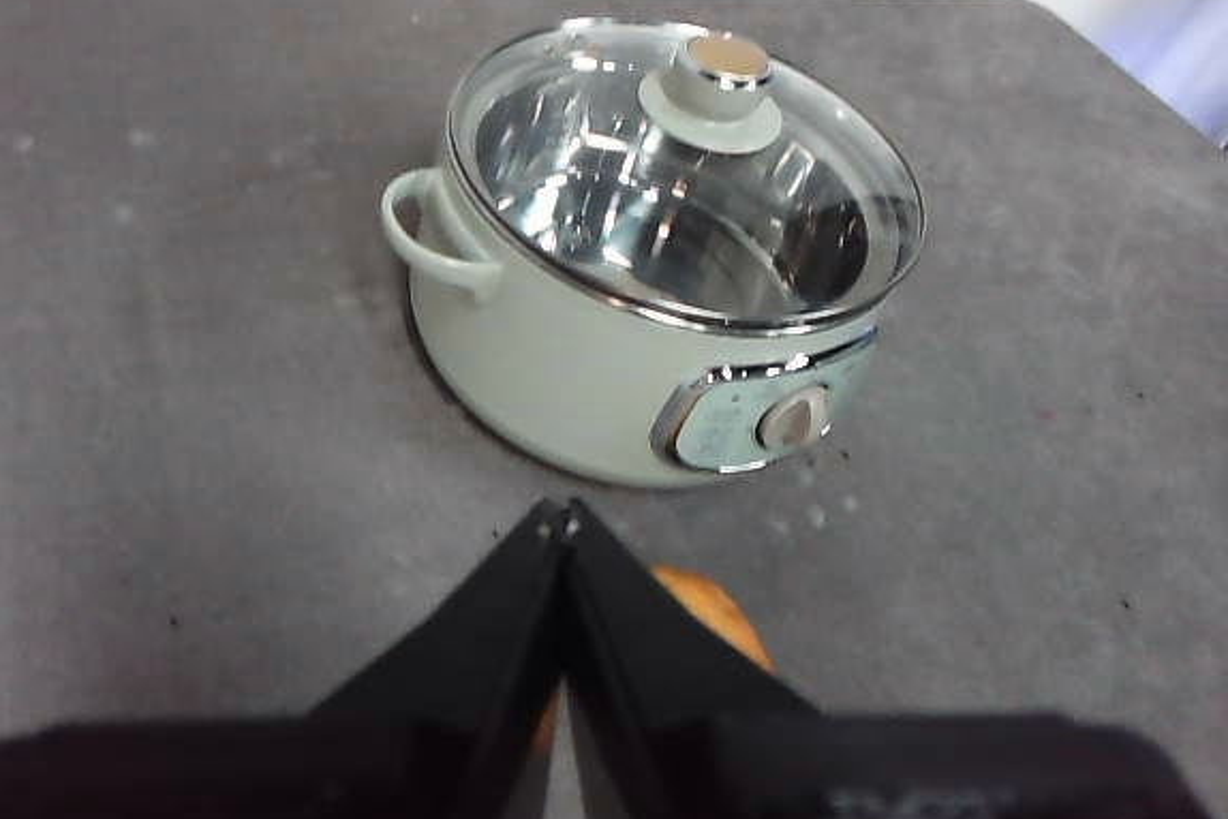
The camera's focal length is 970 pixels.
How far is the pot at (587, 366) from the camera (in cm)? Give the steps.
Actual size ≈ 22.2 cm
Opposite edges: (445, 128), (851, 377)
Size in the image = √((851 − 445)² + (377 − 128)²) = 476 px
Depth = focal length × actual size / size in the image = 970 × 22.2 / 476 = 45.2 cm
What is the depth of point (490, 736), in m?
0.079
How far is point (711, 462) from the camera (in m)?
0.455
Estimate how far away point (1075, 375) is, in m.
0.653
